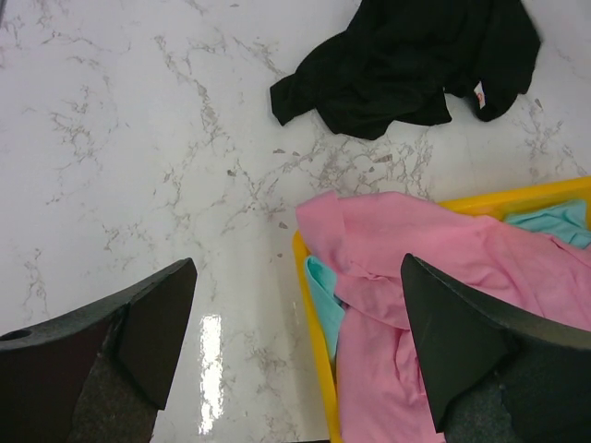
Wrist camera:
Question: What distance is pixel (135, 326) from the camera at?
Answer: Approximately 96 mm.

Question: Which has the lower depth value, pixel (270, 87) or pixel (219, 339)?
Answer: Pixel (219, 339) is nearer.

Question: Estimate the real-world distance between pixel (219, 339) and pixel (343, 365).
Answer: It comes to 129 mm.

Question: Estimate the camera's range to pixel (170, 363).
Answer: 121 mm, roughly.

Question: I wonder if pixel (257, 144) is further away from the camera than pixel (343, 365). True or false?
Answer: true

Question: please estimate depth for pixel (152, 262)
Answer: Pixel (152, 262) sits about 381 mm away.

Question: What's the distance between pixel (170, 363) and pixel (270, 87)?
Answer: About 398 mm, straight-line.

